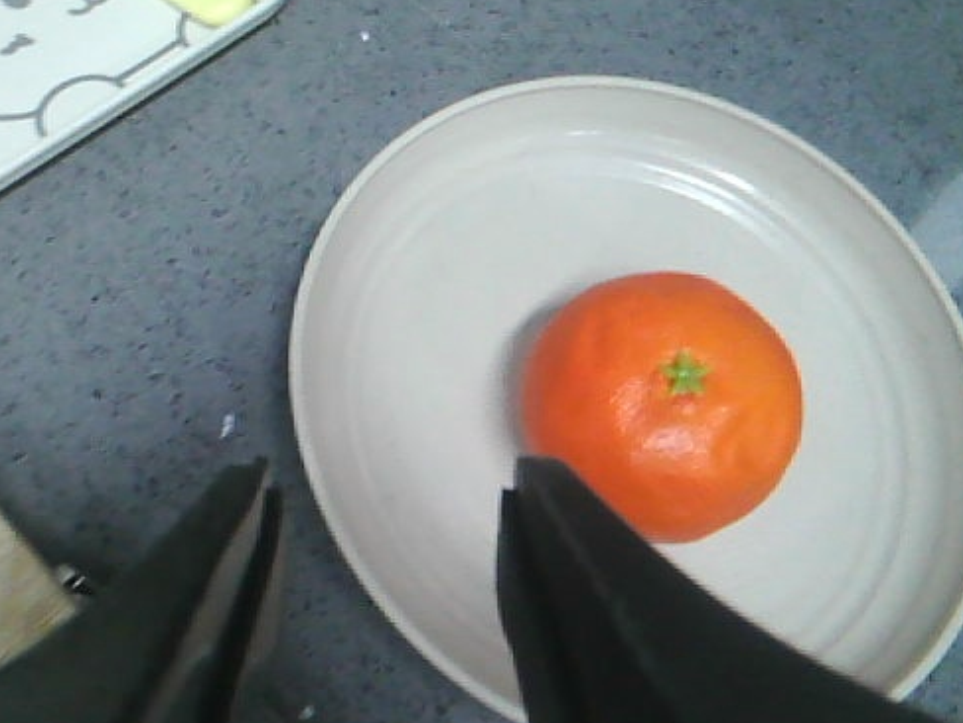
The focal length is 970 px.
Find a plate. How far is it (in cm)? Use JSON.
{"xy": [533, 192], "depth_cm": 31.6}
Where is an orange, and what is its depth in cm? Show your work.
Location: (660, 386)
Edge pixels: (552, 314), (778, 480)
Span in the image = sqrt((778 - 552)^2 + (480 - 314)^2) = 280 px
Actual span: about 6.9 cm
Distance = focal length * actual span / span in the image = 970 * 6.9 / 280 = 23.9 cm
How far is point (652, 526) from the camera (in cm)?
24.2
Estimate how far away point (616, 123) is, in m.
0.314
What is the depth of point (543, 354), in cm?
25.6
